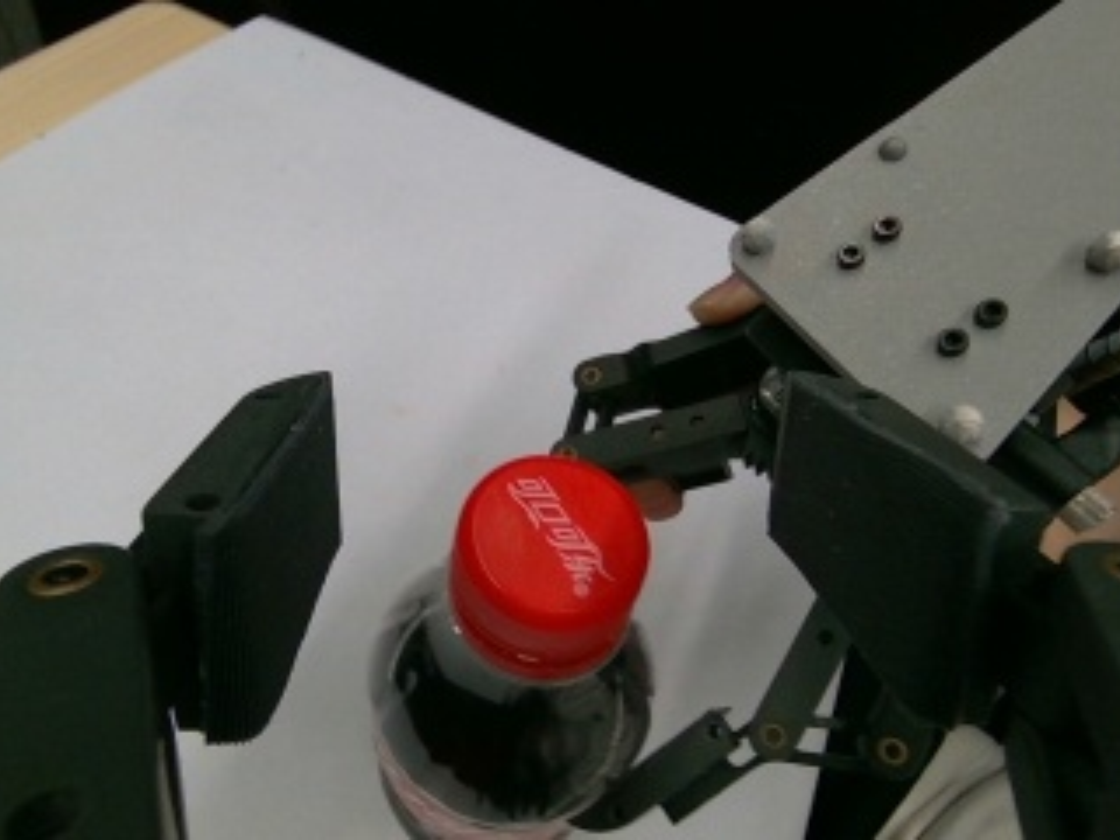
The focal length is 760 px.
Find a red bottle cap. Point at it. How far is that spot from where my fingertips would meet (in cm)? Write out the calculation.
Where the fingertips would meet: pixel (575, 433), depth ~ 11.2 cm
Red bottle cap: pixel (551, 530), depth ~ 13.2 cm
Ahead = object depth - fingertip depth = 13.2 - 11.2 = 2.0 cm
Right of the fingertips ~ -0.2 cm
Down from the fingertips ~ 1.7 cm
Straight-line distance = sqrt(ahead**2 + right**2 + down**2) = sqrt(2.0**2 + (-0.2)**2 + 1.7**2) = 2.6 cm
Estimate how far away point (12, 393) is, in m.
0.325
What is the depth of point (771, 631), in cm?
32.7
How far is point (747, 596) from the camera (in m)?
0.334
